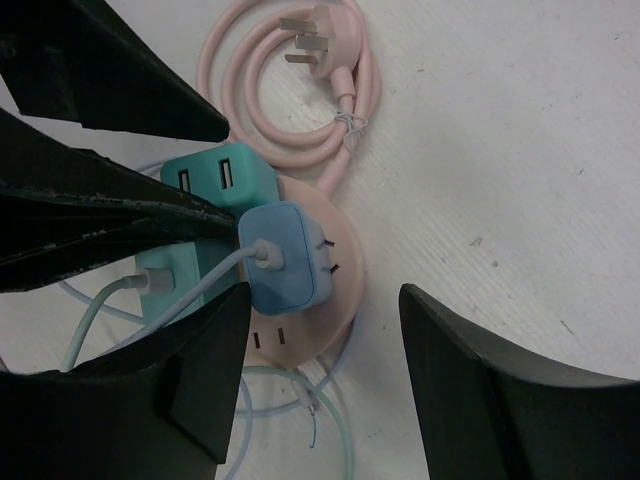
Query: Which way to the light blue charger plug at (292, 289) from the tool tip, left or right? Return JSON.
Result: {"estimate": "left"}
